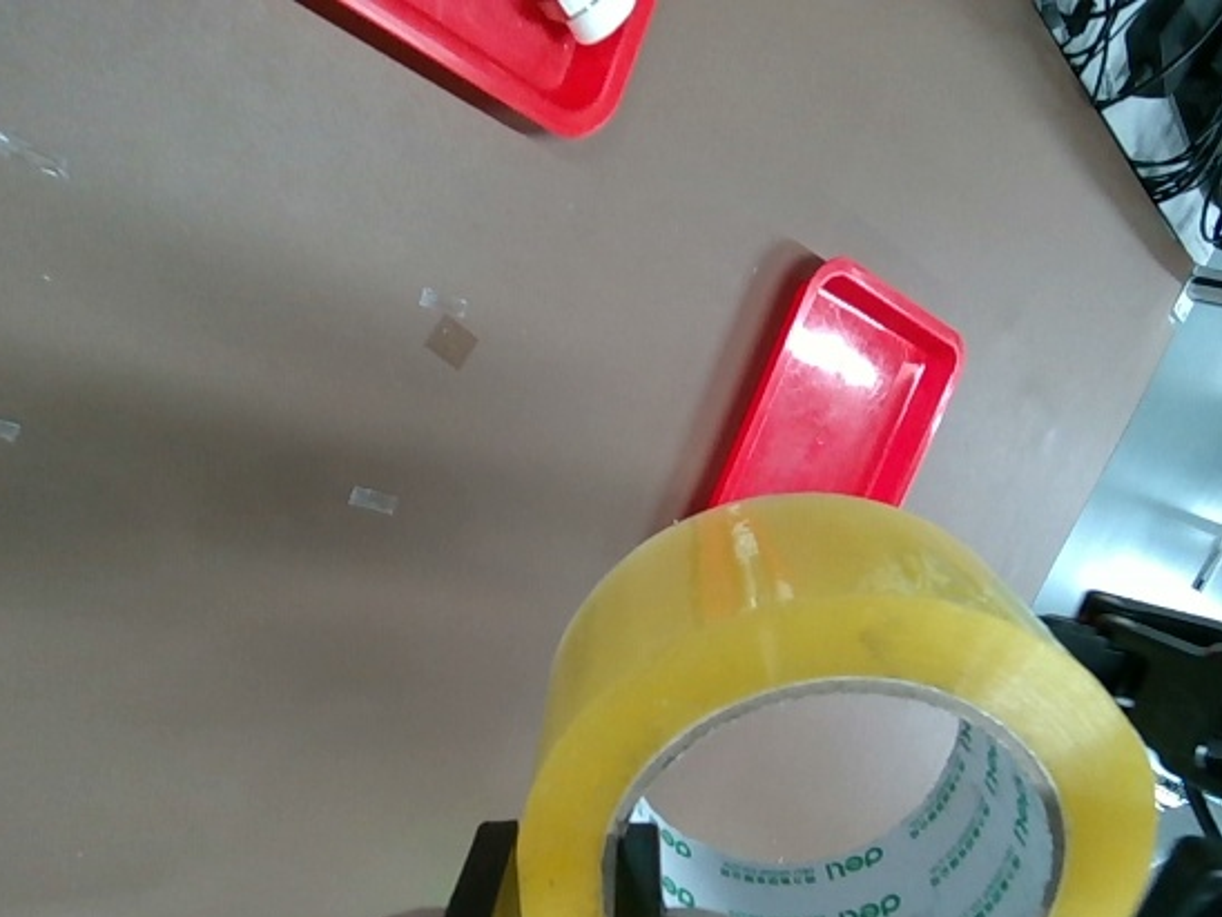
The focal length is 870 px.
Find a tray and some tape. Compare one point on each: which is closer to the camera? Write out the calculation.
Tray: pixel (861, 378), depth ≈ 81.0 cm
Tape: pixel (765, 607), depth ≈ 12.5 cm
Compare the depths: 12.5 < 81.0
Closer: tape
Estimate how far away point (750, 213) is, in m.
0.655
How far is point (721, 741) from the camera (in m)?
0.935
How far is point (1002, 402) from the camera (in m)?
1.008
